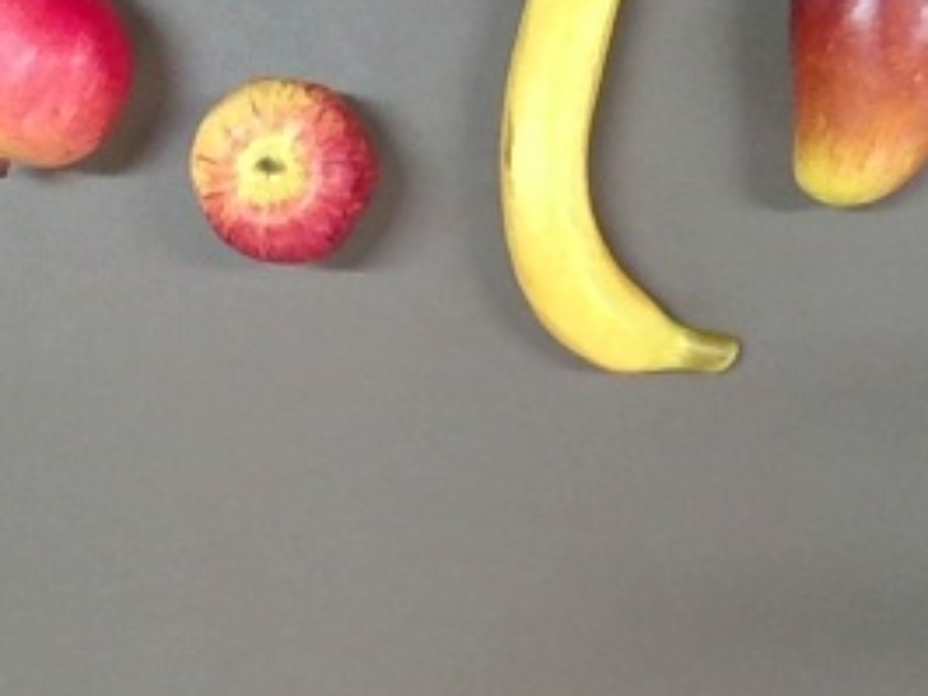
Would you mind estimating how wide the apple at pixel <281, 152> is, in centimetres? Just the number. 7.2
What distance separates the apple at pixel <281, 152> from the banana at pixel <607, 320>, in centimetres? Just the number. 14.7
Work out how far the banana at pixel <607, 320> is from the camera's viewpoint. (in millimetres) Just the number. 561
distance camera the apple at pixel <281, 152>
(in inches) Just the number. 20.7
